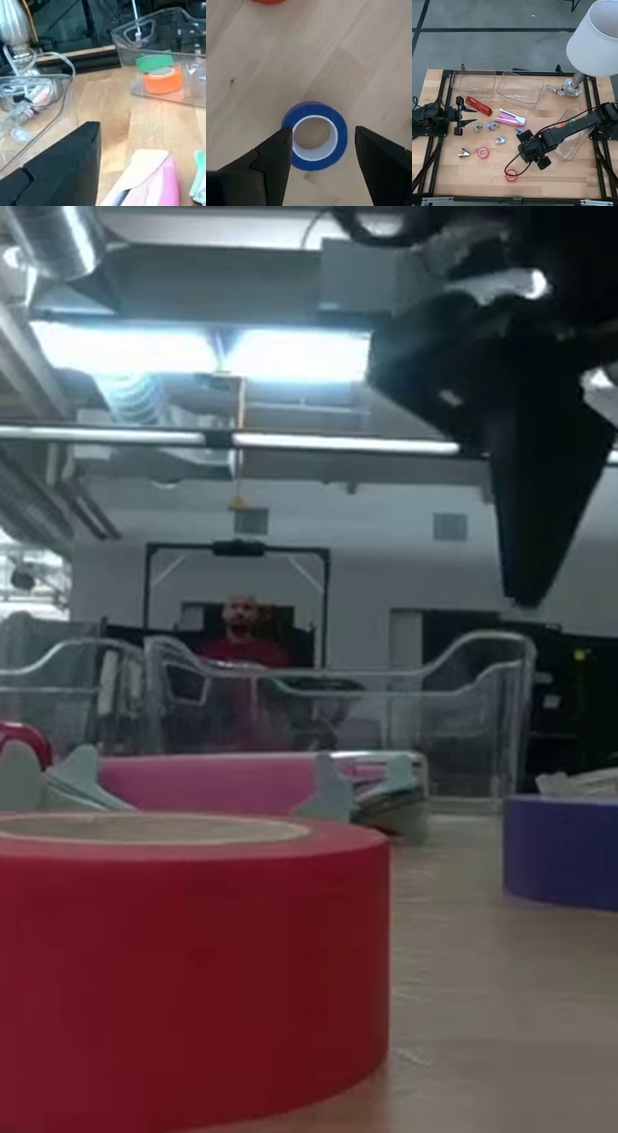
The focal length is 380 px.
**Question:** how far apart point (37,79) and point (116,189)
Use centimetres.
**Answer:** 35.7

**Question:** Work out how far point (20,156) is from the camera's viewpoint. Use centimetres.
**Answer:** 51.4

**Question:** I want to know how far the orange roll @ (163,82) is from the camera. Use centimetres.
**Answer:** 58.8

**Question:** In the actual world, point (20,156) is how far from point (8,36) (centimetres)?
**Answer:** 23.5

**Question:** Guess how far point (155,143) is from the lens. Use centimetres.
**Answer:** 47.4

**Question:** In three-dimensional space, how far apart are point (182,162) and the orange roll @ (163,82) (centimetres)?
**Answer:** 19.1

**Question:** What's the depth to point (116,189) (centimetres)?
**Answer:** 35.7

